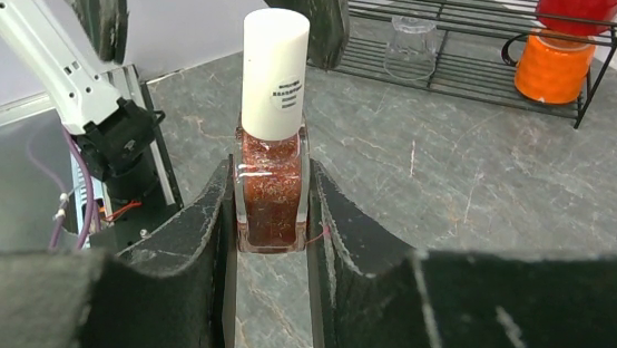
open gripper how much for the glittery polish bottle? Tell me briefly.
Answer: Approximately 1.9 cm.
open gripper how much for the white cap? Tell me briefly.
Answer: Approximately 1.5 cm.
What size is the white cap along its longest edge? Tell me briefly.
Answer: 3.2 cm.
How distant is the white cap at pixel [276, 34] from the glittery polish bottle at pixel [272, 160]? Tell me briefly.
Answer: Around 3.3 cm, point to point.
